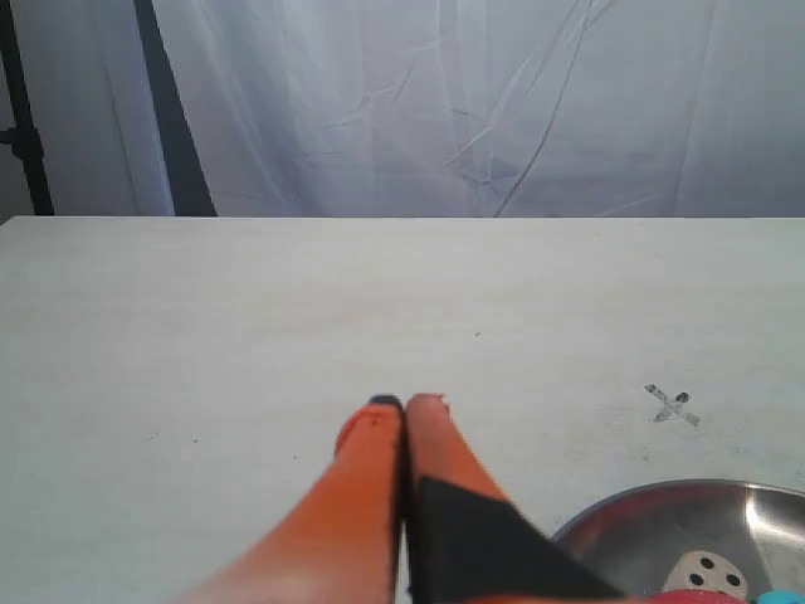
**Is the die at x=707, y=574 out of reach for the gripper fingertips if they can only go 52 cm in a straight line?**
No.

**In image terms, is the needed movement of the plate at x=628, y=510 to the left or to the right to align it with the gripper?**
left

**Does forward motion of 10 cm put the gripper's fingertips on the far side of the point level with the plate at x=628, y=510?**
No.

